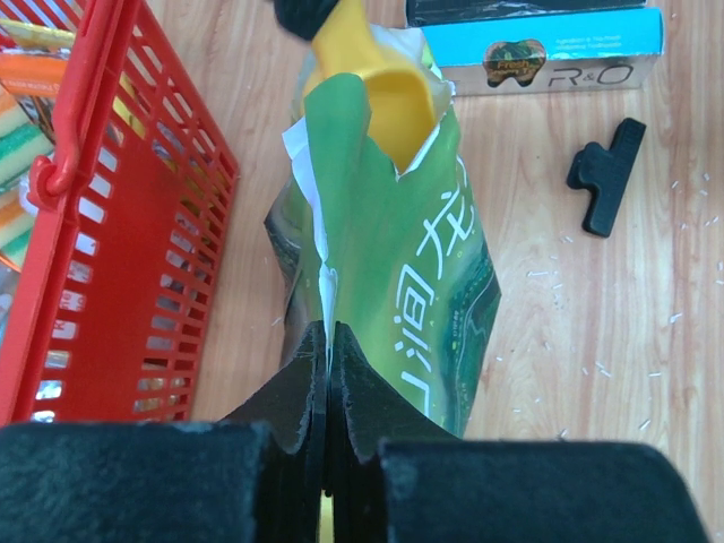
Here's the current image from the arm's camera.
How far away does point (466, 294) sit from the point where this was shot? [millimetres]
248 millimetres

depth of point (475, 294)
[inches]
10.2 inches

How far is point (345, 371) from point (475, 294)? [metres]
0.167 metres

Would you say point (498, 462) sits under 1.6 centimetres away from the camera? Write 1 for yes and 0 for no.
0

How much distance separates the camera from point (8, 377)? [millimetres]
203 millimetres

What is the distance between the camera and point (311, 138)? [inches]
5.7 inches

